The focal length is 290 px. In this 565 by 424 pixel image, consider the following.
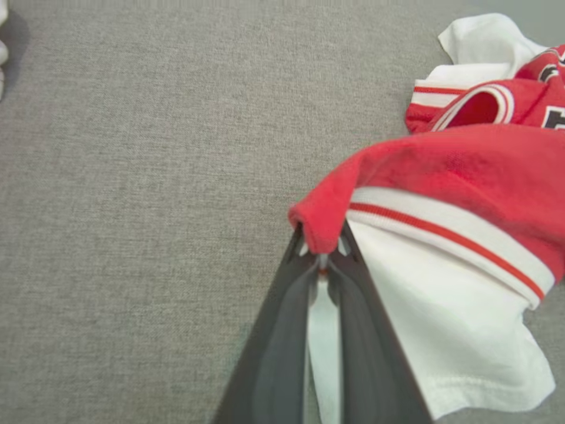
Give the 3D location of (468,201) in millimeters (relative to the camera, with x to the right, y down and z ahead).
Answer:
(76, -4, 110)

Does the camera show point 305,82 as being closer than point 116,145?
No

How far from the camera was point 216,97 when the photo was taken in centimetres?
17.3

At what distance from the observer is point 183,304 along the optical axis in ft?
0.441

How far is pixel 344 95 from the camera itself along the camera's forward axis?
183 millimetres

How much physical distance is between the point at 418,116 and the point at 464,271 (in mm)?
104

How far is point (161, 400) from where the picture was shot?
123 mm

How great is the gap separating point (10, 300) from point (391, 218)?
16.4 cm

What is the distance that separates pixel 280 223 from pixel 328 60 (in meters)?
0.124

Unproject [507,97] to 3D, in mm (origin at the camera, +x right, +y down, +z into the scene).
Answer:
(109, -56, 125)

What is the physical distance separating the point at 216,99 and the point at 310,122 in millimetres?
57

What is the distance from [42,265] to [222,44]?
15.9cm

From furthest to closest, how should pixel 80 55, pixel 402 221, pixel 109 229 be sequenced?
pixel 80 55, pixel 109 229, pixel 402 221

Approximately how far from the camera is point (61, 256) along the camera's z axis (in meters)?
0.137

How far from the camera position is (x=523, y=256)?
4.49 inches

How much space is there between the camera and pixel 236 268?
141 mm

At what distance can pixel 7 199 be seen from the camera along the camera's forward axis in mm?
144

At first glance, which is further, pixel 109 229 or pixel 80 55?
pixel 80 55

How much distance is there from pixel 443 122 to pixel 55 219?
0.651 feet

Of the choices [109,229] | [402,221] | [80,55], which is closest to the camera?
[402,221]

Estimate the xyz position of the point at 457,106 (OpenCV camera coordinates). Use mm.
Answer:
(91, -55, 139)

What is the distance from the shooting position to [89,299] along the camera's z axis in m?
0.132

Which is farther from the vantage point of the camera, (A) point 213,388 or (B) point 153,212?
(B) point 153,212
